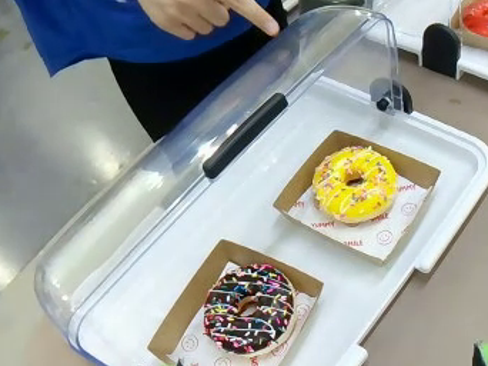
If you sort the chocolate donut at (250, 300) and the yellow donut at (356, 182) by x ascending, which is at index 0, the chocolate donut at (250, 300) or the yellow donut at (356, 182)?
The chocolate donut
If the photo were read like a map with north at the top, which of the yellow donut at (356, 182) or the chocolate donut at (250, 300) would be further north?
The yellow donut
